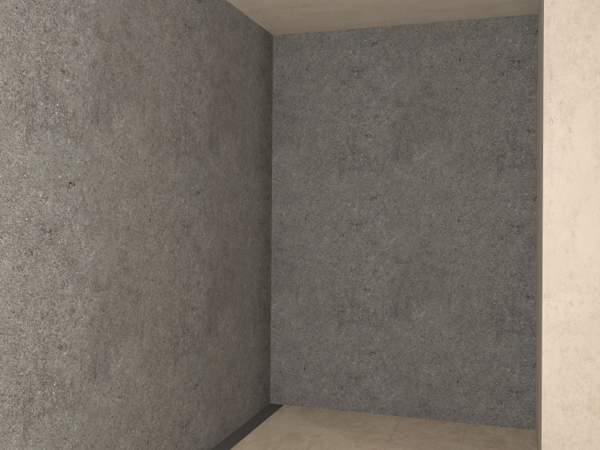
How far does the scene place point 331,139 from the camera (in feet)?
13.8

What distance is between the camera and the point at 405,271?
4.06 meters

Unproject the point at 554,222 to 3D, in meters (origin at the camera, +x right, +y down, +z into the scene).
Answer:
(1.22, -0.01, 3.03)

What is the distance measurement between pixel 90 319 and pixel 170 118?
105cm

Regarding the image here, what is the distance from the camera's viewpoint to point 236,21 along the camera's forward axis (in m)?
3.75

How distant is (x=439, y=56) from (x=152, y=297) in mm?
2321

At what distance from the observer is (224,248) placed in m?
3.64

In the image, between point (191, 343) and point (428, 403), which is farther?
point (428, 403)

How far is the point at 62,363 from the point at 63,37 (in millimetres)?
1189

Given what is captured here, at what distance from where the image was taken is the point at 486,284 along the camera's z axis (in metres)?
3.90

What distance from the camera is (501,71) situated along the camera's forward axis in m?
3.85

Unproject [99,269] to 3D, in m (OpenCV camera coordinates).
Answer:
(-0.79, 0.18, 2.55)

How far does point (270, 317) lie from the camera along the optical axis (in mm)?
4341

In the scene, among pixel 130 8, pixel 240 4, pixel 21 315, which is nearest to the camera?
pixel 21 315

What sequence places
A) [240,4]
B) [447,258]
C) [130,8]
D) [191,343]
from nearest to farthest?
[130,8], [191,343], [240,4], [447,258]

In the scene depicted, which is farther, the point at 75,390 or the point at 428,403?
the point at 428,403

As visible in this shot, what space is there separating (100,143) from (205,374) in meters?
1.46

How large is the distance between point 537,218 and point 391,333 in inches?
45.4

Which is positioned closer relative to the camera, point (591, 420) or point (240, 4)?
point (591, 420)

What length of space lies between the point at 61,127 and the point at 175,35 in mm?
984

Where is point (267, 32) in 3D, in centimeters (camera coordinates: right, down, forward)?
(-21, -128, 423)

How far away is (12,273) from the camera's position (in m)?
2.11

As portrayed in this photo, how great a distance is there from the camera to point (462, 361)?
3.95 m
